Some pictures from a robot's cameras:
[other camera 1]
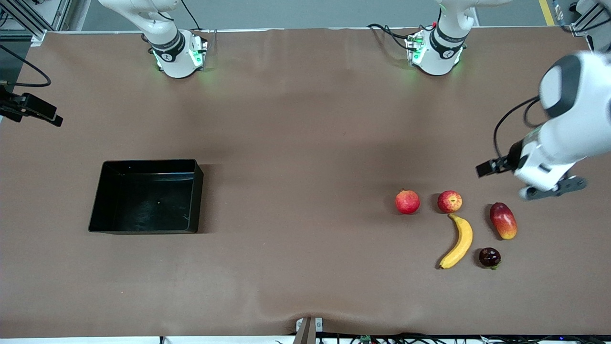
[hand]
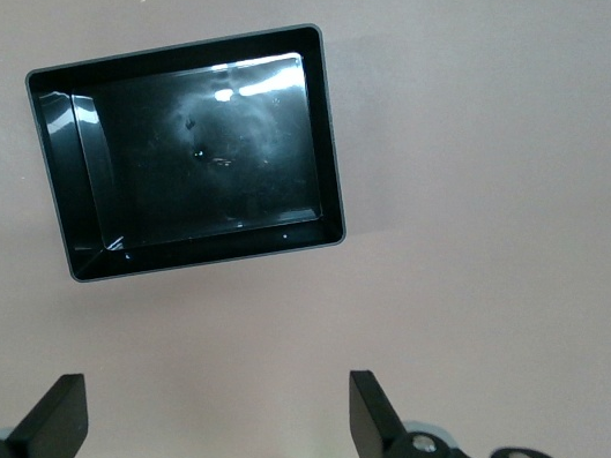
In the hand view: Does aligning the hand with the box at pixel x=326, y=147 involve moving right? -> yes
